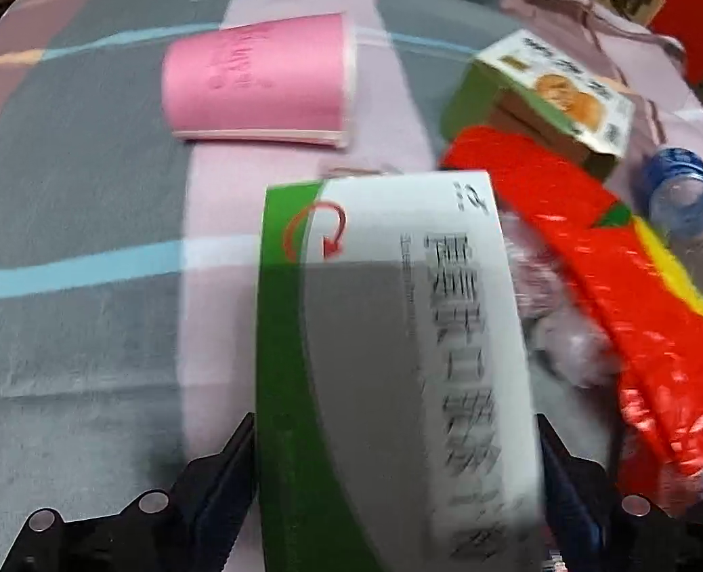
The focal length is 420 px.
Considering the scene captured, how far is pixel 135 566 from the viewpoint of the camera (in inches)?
2.14

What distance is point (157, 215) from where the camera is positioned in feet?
0.583

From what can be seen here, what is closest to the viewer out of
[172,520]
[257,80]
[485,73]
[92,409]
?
[172,520]

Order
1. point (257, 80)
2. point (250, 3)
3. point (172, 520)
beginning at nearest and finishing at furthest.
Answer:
point (172, 520), point (257, 80), point (250, 3)

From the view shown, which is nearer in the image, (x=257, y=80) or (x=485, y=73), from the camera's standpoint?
(x=257, y=80)

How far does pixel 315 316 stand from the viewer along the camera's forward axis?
110mm

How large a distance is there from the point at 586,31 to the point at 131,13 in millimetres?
511

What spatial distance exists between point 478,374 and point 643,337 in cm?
8.5

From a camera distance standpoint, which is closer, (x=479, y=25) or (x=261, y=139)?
(x=261, y=139)

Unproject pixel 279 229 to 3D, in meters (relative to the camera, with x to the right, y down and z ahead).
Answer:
(-0.022, -0.017, 0.125)

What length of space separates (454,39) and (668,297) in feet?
0.971

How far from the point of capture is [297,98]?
0.550ft

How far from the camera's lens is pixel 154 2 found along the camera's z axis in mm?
282

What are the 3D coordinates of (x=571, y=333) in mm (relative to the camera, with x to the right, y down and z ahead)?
(91, 19, 155)

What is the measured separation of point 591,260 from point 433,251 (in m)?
0.077

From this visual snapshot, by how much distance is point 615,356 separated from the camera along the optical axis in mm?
140

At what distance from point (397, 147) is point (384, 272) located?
0.458ft

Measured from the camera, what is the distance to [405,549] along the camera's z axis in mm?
83

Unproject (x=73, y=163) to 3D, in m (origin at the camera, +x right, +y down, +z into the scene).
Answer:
(-0.153, -0.069, 0.184)

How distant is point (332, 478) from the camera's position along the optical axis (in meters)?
0.092

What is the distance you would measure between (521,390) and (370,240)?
0.188 feet

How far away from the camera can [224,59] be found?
0.520ft

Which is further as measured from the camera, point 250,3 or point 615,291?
point 250,3
